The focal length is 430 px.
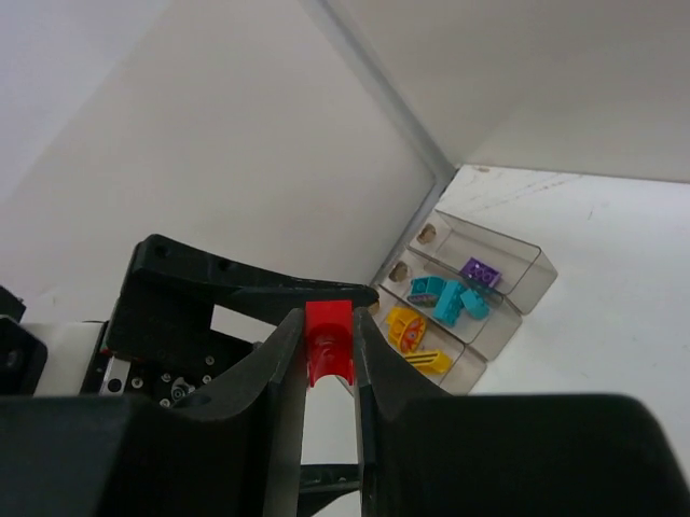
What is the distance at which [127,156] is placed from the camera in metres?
0.605

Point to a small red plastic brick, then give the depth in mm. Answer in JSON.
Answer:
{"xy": [330, 349], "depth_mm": 141}

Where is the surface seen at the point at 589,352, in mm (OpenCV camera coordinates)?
(278, 105, 486)

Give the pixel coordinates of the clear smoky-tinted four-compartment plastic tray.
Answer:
(538, 264)

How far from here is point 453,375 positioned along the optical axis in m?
0.589

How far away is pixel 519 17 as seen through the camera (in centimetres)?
46.0

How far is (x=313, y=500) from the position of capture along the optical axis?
0.175 metres

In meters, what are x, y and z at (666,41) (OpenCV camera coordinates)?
(0.291, -0.200, 0.384)

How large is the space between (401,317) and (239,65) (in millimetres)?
462

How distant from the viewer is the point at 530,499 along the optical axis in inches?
1.14

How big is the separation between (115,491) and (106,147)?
0.664 meters

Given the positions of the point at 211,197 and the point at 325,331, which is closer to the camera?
the point at 325,331

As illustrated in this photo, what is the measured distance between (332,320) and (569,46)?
0.469 meters

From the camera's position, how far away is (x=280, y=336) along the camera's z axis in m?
0.113

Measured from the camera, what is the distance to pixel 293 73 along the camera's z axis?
2.308 ft

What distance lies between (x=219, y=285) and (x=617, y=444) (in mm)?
202

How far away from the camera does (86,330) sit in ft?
0.652

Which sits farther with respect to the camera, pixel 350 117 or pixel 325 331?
pixel 350 117

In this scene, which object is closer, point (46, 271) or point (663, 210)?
point (663, 210)
